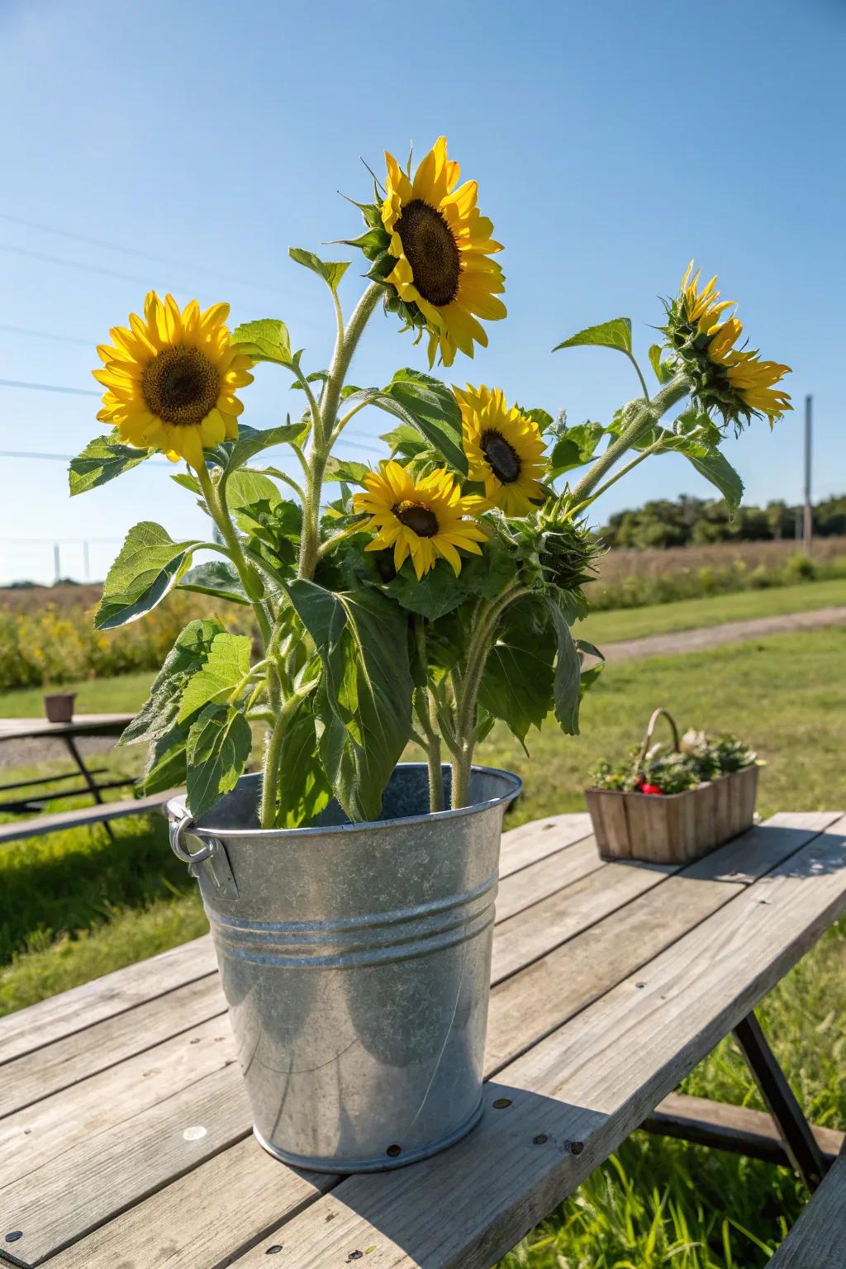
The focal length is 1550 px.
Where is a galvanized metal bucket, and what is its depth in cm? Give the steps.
Location: (354, 965)
Endpoints: (335, 805), (365, 1170)
Size in the image = sqrt((365 - 335)^2 + (1170 - 805)^2) = 366 px
True size: about 29.8 cm
Distance from the camera = focal length * true size / size in the image = 1550 * 29.8 / 366 = 126.2 cm
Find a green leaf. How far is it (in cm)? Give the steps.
Location: (359, 689)
Endpoints: (349, 593), (372, 819)
Size in the image = sqrt((372 - 349)^2 + (819 - 593)^2) = 227 px
True size: about 17.3 cm
Distance from the camera = focal length * true size / size in the image = 1550 * 17.3 / 227 = 118.1 cm
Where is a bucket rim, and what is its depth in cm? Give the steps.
Location: (315, 831)
Endpoints: (170, 819), (520, 791)
Size in the image = sqrt((520 - 170)^2 + (819 - 791)^2) = 351 px
True size: about 29.0 cm
Distance from the camera = focal length * true size / size in the image = 1550 * 29.0 / 351 = 128.1 cm
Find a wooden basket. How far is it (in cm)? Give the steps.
Location: (672, 815)
Endpoints: (594, 830), (753, 798)
Size in the image = sqrt((753 - 594)^2 + (830 - 798)^2) = 162 px
True size: about 23.7 cm
Distance from the camera = focal length * true size / size in the image = 1550 * 23.7 / 162 = 226.8 cm
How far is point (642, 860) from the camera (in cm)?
227.0
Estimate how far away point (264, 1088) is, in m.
1.300
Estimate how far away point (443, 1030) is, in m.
1.284
